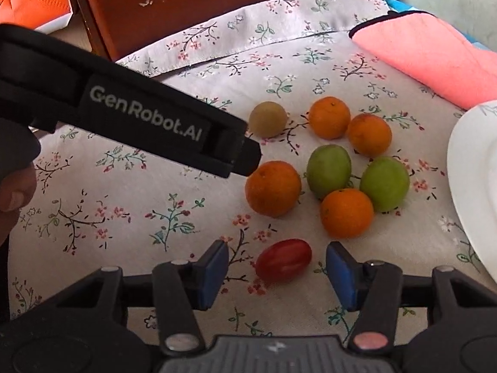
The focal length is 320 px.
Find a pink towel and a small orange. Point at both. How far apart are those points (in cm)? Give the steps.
Pink towel: at (417, 43), depth ≈ 28.1 cm
Small orange: at (274, 187), depth ≈ 18.2 cm
Offset across the image ≈ 19.9 cm
Depth offset = 28.1 - 18.2 = 9.9 cm
Total distance = √(offset across the image² + depth offset²) = √(19.9² + 9.9²) = 22.2 cm
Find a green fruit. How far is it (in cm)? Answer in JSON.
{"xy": [384, 183], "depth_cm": 17.7}
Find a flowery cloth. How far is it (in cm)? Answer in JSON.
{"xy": [109, 202], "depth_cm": 21.8}
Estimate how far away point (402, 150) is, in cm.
21.8
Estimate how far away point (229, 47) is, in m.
0.342
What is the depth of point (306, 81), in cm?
28.5
